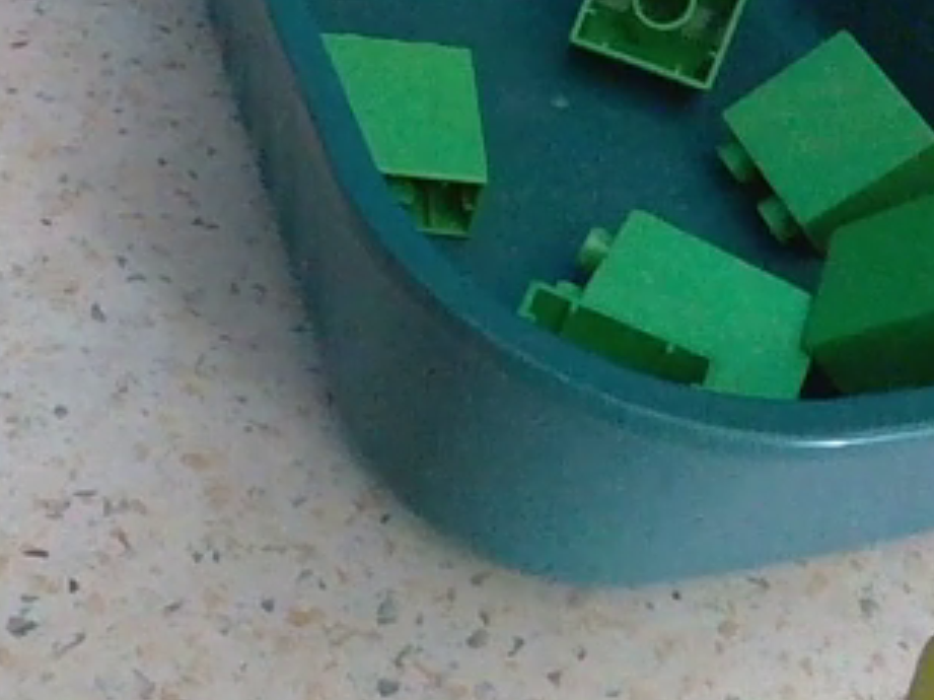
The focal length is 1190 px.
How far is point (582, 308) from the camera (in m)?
0.20
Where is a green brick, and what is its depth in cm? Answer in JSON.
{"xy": [412, 89], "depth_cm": 22.8}
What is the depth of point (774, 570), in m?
0.19
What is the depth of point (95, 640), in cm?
16.9
